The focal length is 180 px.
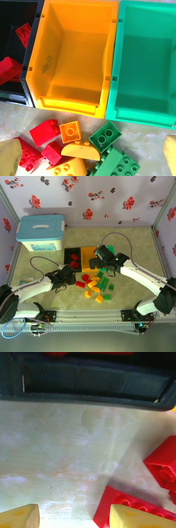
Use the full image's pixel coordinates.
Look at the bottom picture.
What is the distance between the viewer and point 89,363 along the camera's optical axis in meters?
0.101

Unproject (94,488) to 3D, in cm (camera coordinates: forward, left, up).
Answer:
(14.7, -0.5, -4.0)

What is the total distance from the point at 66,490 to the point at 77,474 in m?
0.015

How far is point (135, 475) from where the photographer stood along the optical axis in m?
0.160

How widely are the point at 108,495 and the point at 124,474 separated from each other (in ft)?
0.083

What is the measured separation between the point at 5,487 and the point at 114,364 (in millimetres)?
111

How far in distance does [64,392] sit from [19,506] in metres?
0.089

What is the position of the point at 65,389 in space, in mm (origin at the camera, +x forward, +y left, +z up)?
(107, 14, 31)

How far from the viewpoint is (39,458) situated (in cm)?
13.4

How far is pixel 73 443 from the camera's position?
0.469ft

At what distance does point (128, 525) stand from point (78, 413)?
9.8cm

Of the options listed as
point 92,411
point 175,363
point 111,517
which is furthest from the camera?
point 92,411

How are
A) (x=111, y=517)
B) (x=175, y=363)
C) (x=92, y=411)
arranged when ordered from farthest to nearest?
(x=92, y=411)
(x=175, y=363)
(x=111, y=517)

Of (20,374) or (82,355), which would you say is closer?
(20,374)

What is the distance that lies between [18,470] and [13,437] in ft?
0.081

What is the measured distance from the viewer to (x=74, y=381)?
10.5 centimetres

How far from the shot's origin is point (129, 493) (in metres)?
0.158

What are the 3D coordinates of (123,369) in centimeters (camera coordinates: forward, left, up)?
(10.7, -2.1, 4.1)

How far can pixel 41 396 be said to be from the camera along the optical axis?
0.343 feet

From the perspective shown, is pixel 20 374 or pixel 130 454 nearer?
pixel 20 374

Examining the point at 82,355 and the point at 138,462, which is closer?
the point at 82,355

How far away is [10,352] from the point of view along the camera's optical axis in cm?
8.2

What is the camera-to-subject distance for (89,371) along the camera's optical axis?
0.102 metres
